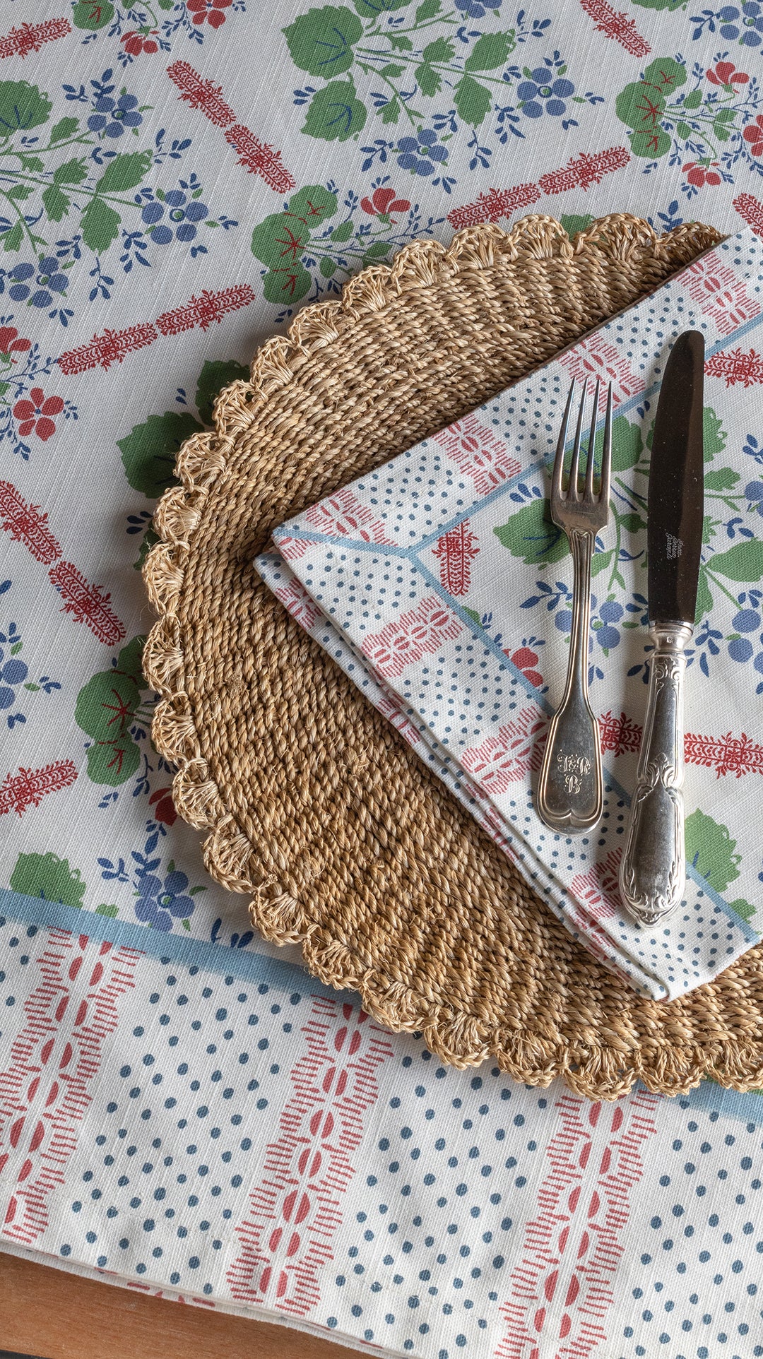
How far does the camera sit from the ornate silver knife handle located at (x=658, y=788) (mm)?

Roughly 556 millimetres

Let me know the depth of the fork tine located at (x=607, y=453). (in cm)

Roughly 59.2 centimetres

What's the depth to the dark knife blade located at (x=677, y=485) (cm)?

Roughly 59.0 centimetres

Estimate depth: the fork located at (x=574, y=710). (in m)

Roughly 0.569 metres

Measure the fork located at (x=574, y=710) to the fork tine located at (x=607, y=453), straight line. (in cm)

Roughly 11.5 centimetres

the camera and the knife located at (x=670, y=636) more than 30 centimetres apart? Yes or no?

Yes

